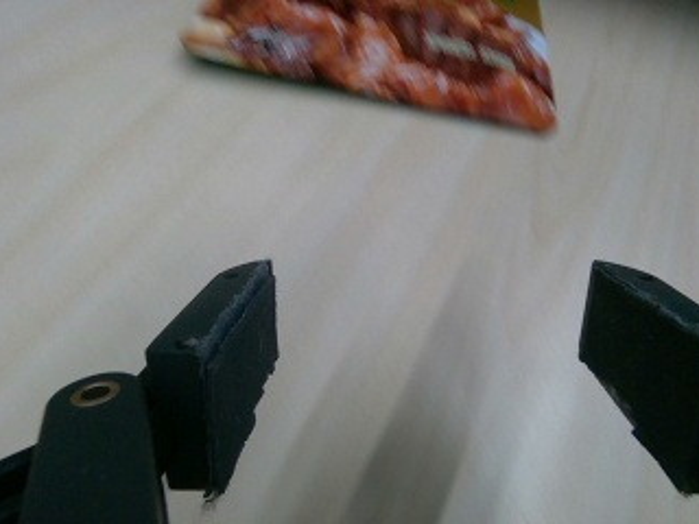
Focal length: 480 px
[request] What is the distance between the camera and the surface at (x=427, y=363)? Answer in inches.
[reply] 5.7 inches
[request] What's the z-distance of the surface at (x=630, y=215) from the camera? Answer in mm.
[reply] 182 millimetres
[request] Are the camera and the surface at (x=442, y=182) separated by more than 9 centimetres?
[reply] yes
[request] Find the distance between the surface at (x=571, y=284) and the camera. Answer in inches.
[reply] 6.4 inches
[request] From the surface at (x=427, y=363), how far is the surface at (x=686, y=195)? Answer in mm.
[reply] 143 millimetres
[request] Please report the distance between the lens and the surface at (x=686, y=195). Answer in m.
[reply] 0.191 metres
